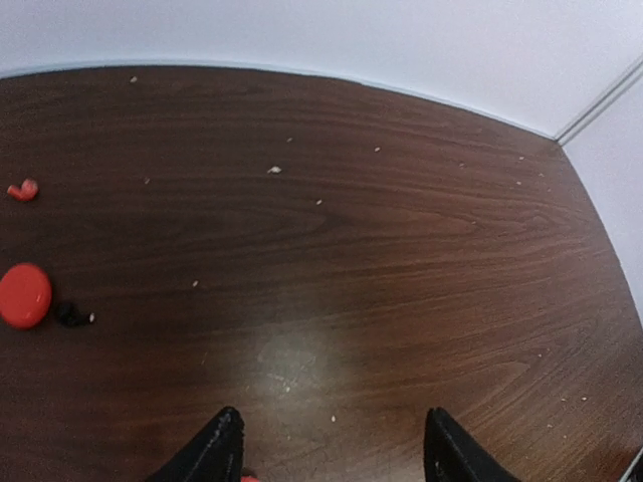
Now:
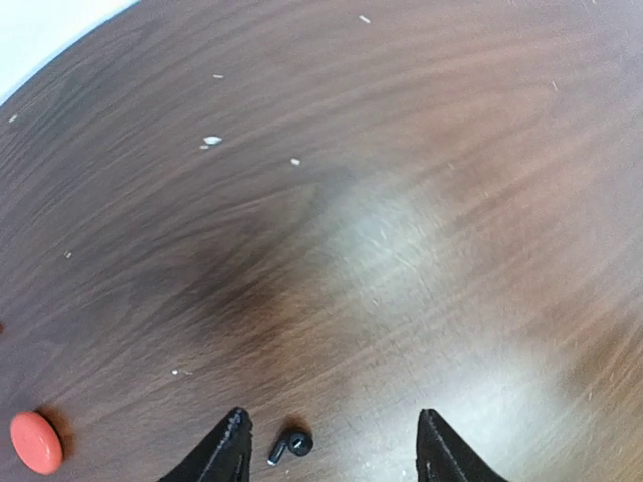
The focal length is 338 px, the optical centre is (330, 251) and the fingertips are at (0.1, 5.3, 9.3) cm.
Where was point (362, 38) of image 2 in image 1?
[372, 158]
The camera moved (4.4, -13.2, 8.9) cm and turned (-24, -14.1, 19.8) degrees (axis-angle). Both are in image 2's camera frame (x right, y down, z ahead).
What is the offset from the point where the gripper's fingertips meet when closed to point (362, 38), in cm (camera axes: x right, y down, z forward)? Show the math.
Match in image 1: (372, 158)
Lens distortion: too large to triangulate
Estimated depth ≈ 20.3 cm
Right of the camera ≈ 2.2 cm
Down from the camera ≈ -14.8 cm
From the fingertips = (right, down, depth) − fingertips = (2.2, -14.8, 20.3) − (0.1, 5.3, 9.3) = (2.1, -20.1, 11.0) cm
Between the fingers? no
